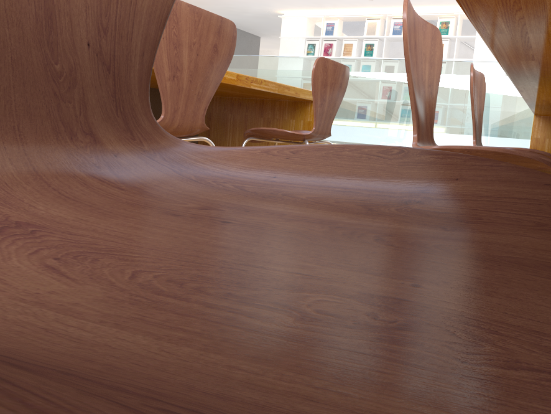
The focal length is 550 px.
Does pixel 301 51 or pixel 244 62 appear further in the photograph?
pixel 301 51

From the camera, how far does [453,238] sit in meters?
0.24

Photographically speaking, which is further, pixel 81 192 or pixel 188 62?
pixel 188 62

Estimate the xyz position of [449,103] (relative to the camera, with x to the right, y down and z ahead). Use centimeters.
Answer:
(86, -52, 275)

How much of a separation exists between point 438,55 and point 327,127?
97cm

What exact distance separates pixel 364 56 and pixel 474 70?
22.9 feet

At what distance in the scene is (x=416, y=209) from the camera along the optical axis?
30 cm

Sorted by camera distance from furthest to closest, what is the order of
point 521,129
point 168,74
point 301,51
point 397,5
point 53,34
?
point 301,51, point 397,5, point 521,129, point 168,74, point 53,34

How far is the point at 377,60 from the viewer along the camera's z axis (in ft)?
9.37

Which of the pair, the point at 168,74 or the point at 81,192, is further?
the point at 168,74

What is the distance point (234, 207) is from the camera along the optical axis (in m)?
0.29

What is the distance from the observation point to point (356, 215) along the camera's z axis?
289 mm

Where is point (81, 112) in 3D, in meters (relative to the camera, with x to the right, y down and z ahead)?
(-0.11, -0.05, 0.30)

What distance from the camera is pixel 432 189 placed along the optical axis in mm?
337

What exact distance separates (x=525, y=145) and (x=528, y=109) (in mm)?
170

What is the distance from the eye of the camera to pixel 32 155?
265mm

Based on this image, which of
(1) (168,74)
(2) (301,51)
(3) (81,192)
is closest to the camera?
(3) (81,192)

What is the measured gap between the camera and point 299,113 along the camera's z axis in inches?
115

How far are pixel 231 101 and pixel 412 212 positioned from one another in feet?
9.45

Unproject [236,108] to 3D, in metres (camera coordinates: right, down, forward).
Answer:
(-0.22, -0.56, 3.09)

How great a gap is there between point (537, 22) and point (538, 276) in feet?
1.87

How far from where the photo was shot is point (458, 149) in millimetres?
1075

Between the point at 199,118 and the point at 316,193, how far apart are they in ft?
3.99
